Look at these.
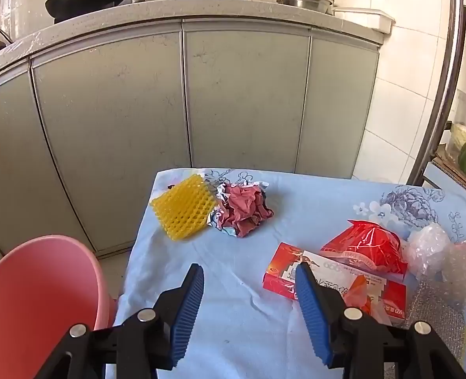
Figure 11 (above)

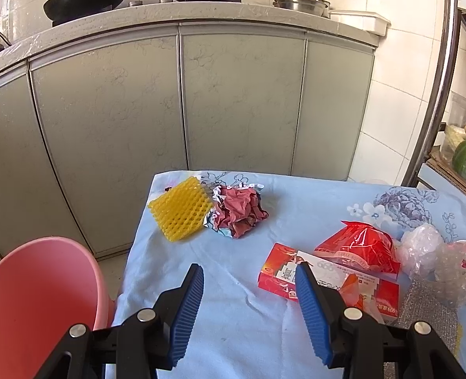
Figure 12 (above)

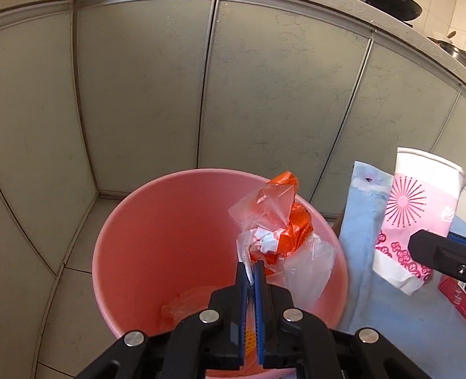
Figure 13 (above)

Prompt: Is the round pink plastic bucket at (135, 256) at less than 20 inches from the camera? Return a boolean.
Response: True

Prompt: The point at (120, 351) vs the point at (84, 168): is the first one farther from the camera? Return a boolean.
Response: False

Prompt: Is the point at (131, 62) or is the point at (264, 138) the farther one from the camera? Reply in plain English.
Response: The point at (264, 138), I'd say.

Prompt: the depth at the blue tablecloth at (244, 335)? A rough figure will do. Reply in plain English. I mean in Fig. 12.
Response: Looks like 7 inches.

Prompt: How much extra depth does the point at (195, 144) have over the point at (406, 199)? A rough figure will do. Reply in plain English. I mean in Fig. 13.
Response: Around 23 inches deeper.

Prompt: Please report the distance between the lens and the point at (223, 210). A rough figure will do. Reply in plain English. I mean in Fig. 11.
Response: That's 9 inches.

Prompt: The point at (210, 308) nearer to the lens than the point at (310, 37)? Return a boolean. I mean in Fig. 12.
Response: True

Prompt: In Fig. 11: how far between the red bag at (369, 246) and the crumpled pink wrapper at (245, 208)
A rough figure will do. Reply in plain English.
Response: The distance is about 5 inches.

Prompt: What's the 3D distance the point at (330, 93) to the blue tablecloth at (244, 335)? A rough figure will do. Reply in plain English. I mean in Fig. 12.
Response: Roughly 34 inches in a straight line.

